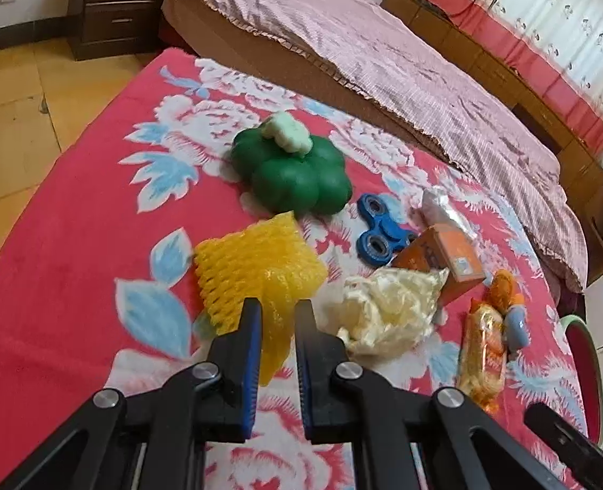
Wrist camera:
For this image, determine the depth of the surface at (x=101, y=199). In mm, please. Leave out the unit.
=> 168
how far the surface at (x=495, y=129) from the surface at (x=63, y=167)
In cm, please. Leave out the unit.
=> 134
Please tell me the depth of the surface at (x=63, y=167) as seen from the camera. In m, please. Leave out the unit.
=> 0.17
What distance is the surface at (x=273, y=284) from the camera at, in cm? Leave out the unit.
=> 14
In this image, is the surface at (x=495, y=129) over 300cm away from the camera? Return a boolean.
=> false
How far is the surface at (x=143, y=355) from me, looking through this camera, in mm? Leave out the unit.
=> 133
